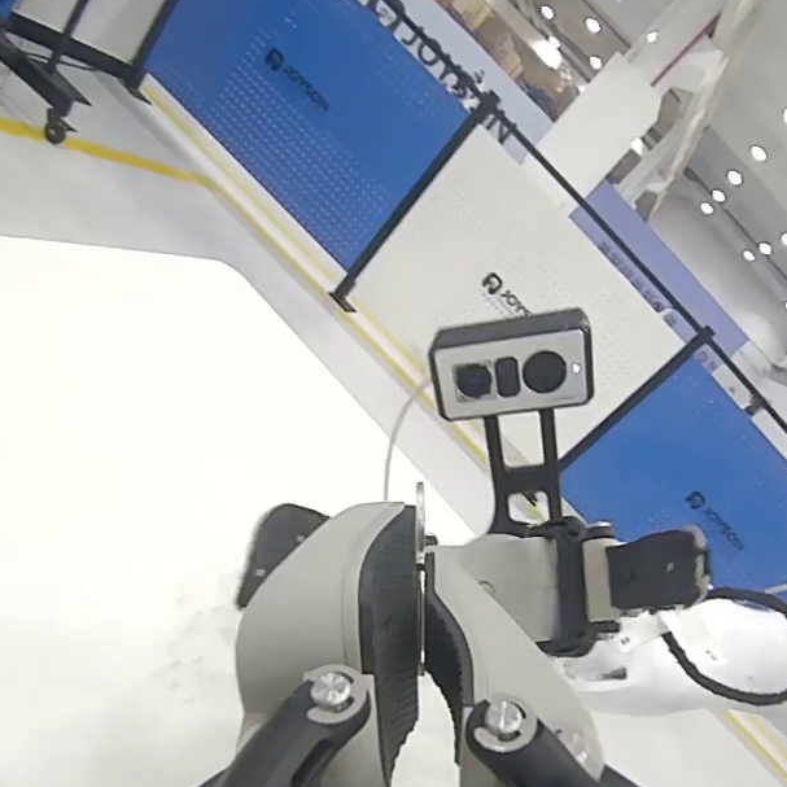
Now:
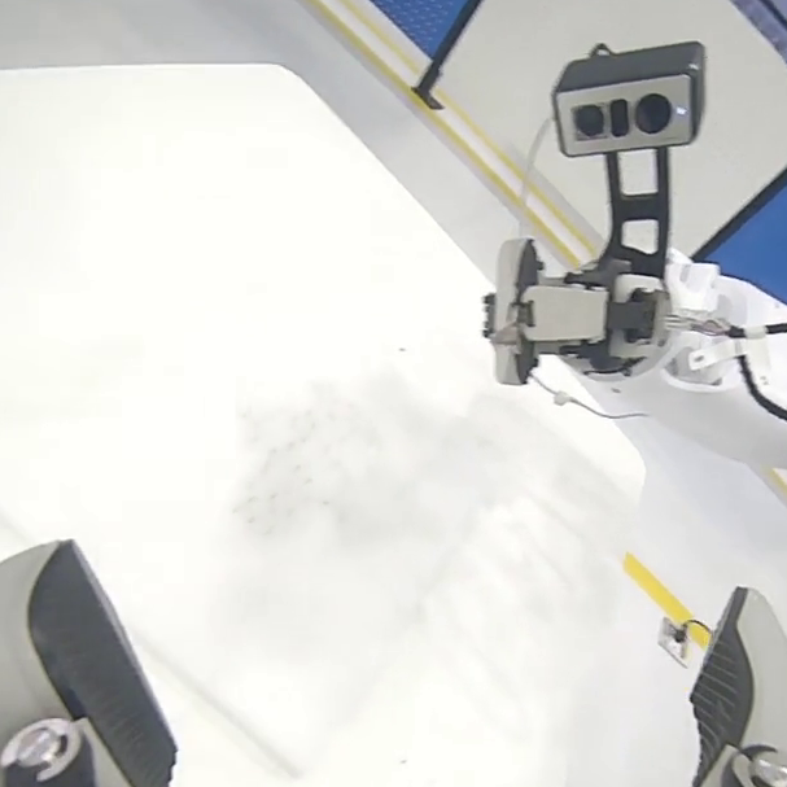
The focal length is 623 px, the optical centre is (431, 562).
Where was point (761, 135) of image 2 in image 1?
[626, 353]
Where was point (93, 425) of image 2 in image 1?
[4, 577]
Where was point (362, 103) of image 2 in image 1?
[286, 300]
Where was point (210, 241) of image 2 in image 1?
[146, 405]
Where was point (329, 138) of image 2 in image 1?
[264, 326]
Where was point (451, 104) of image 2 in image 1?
[362, 309]
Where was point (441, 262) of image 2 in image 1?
[357, 449]
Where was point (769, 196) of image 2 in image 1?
[635, 401]
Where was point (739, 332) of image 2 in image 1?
moved
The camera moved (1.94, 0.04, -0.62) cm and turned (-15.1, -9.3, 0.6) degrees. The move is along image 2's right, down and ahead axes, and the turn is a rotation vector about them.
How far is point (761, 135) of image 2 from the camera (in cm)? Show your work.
In image 1: (626, 353)
Lens distortion: too large to triangulate
Estimated depth ≈ 222.4 cm
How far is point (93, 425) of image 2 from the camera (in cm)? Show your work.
In image 1: (4, 577)
Lens distortion: too large to triangulate
Estimated depth ≈ 31.2 cm
